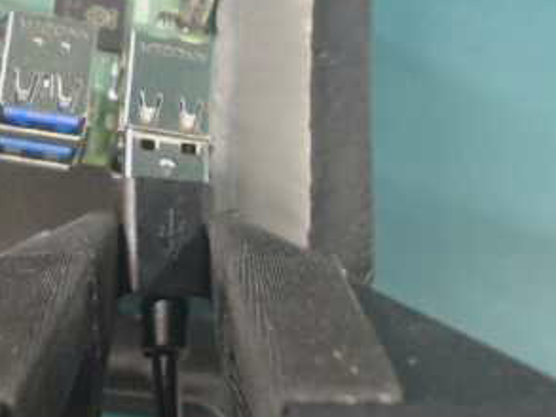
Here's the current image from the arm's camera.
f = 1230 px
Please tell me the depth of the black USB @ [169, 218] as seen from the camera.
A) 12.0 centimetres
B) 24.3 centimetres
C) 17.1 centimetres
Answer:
C)
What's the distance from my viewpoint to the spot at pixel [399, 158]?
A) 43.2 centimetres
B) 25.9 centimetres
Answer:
B)
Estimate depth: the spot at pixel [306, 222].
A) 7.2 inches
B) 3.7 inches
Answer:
A)
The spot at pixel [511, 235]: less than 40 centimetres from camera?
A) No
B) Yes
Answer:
B)
